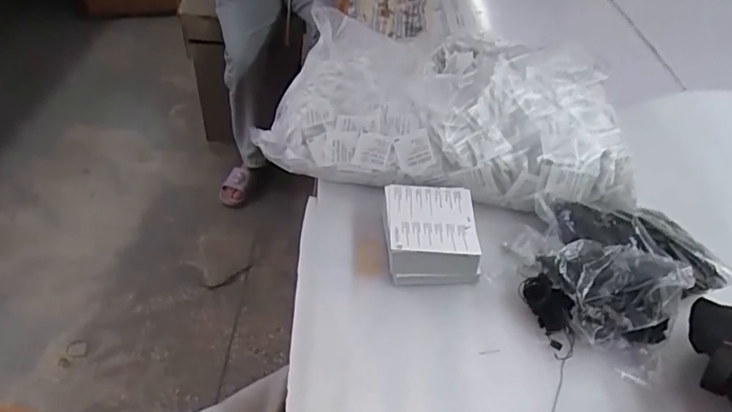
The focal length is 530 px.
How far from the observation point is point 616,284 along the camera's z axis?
1.592 ft

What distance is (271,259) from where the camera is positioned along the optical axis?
1743 millimetres

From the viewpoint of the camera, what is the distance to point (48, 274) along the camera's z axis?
1505 mm

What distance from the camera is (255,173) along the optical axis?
1726 mm

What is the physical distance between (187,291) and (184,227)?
0.56 m

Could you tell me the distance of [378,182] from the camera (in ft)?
2.08

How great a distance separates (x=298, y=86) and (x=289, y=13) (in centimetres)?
109.5

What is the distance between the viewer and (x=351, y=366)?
0.47m

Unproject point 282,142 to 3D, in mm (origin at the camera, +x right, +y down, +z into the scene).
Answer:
(-104, -79, 652)

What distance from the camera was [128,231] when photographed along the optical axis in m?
1.76

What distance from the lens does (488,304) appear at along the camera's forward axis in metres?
0.54

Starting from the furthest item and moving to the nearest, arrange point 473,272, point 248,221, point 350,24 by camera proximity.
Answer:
1. point 248,221
2. point 350,24
3. point 473,272

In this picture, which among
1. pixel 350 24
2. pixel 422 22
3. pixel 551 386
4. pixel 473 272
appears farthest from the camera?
pixel 422 22

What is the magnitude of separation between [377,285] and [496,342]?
0.425ft

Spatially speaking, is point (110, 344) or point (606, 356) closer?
point (606, 356)

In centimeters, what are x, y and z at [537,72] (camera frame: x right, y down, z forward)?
(22.5, -17.6, 69.7)

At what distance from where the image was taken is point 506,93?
0.66 m

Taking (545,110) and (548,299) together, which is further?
(545,110)

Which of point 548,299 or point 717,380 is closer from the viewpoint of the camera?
point 717,380

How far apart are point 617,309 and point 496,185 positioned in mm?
191

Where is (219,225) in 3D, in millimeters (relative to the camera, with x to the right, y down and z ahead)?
(-525, 69, 1878)

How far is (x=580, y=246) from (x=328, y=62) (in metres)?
0.43

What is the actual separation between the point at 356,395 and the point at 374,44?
51.5 centimetres
